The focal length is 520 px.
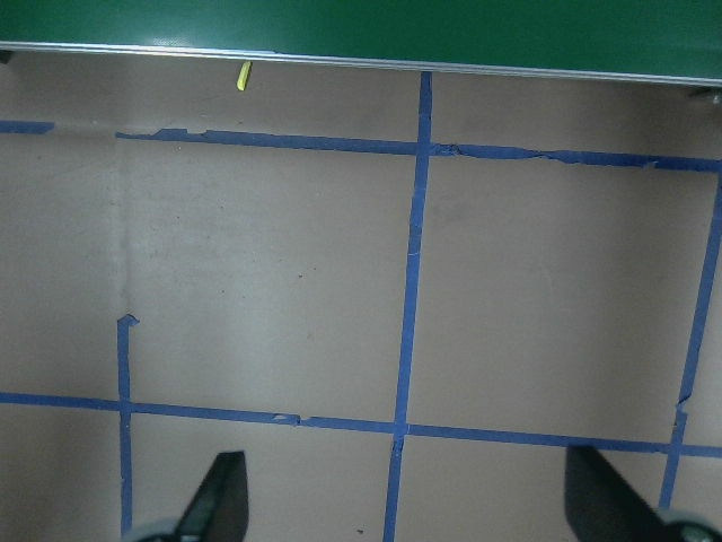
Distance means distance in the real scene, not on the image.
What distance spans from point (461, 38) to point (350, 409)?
0.30 m

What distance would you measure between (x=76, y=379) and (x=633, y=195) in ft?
1.63

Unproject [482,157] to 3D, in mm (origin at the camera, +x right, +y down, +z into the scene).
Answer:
(92, -89, 413)

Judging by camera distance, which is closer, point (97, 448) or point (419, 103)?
point (419, 103)

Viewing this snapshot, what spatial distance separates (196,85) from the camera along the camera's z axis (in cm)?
41.3

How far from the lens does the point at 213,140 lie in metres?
0.42

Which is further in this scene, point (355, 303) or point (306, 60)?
point (355, 303)

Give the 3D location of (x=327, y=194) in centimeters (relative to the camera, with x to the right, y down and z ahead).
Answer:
(-3.1, -6.1, 42.4)

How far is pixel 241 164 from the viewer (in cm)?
42.3

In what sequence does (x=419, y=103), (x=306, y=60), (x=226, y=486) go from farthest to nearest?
(x=419, y=103), (x=306, y=60), (x=226, y=486)

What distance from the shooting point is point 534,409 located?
448mm

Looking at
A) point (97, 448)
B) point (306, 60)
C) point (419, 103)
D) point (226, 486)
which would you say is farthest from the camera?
point (97, 448)

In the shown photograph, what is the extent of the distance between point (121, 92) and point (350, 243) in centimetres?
21.9

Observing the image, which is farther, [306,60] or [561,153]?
[561,153]

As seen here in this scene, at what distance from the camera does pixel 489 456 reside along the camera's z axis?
0.46 meters

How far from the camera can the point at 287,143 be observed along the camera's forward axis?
41.8cm

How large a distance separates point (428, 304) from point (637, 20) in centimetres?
24.7

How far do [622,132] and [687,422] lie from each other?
25.2 centimetres

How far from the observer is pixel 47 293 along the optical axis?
0.45 meters

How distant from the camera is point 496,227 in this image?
42.3 cm

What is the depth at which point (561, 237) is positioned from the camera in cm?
42.2

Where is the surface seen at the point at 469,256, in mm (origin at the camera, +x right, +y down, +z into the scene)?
(85, -11, 428)

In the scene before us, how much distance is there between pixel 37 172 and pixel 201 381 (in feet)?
0.72
